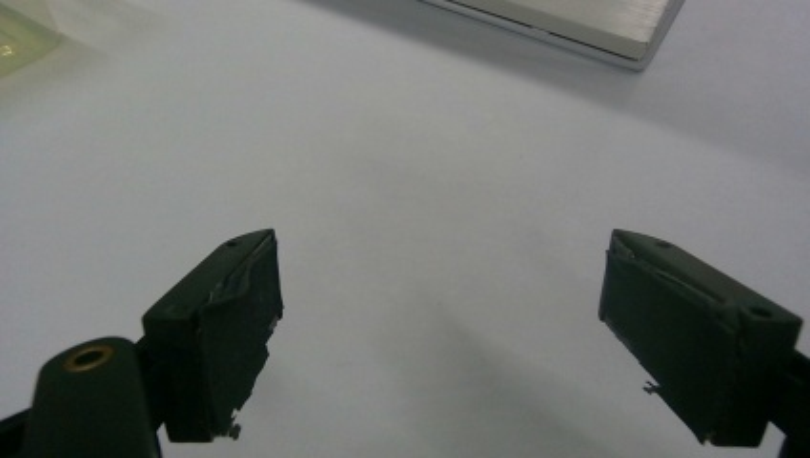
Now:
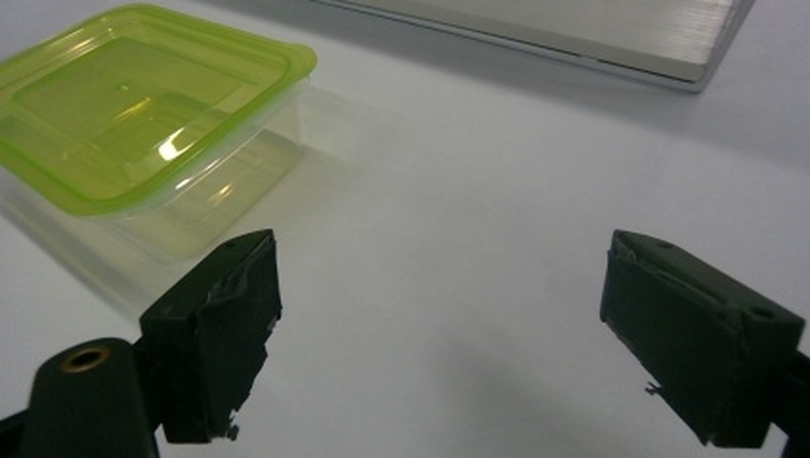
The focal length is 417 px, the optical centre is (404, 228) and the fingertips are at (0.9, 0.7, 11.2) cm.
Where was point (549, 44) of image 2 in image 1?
[503, 14]
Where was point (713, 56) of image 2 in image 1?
[655, 35]
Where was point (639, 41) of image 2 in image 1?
[588, 15]
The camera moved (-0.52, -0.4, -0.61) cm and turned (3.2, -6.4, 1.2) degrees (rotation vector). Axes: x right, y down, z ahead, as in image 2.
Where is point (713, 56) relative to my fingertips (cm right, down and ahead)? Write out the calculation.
Same point in image 1: (655, 35)
Lens distortion: small
Corrected for the turn = (655, 35) rotated by (-3.2, 6.4, -1.2) degrees = (711, 43)
Parallax in y = 43 - 56 = -13 px
Pixels from centre = 43 - 228 = -185 px
Depth = (focal length × move down - pixels from centre × move ahead) / parallax = (417 × (-0.4) - (-185) × (-0.61)) / (-13) = (-166.8 - 112.85) / (-13) = -279.65 / (-13) = 21.5 cm
Right of the camera ≈ 16.1 cm
Down from the camera ≈ -9.0 cm
Offset = (right, down, depth) - fingertips = (16.1, -9.0, 21.5) - (0.9, 0.7, 11.2) = (15.2, -9.7, 10.3) cm
Between the fingers? no
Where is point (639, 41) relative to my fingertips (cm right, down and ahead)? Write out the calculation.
Same point in image 1: (588, 15)
Lens distortion: small
Corrected for the turn = (588, 15) rotated by (-3.2, 6.4, -1.2) degrees = (636, 28)
Parallax in y = 28 - 41 = -13 px
Pixels from centre = 28 - 228 = -200 px
Depth = (focal length × move down - pixels from centre × move ahead) / parallax = (417 × (-0.4) - (-200) × (-0.61)) / (-13) = (-166.8 - 122) / (-13) = -288.8 / (-13) = 22.2 cm
Right of the camera ≈ 12.6 cm
Down from the camera ≈ -10.1 cm
Offset = (right, down, depth) - fingertips = (12.6, -10.1, 22.2) - (0.9, 0.7, 11.2) = (11.7, -10.8, 11.0) cm
Between the fingers? no
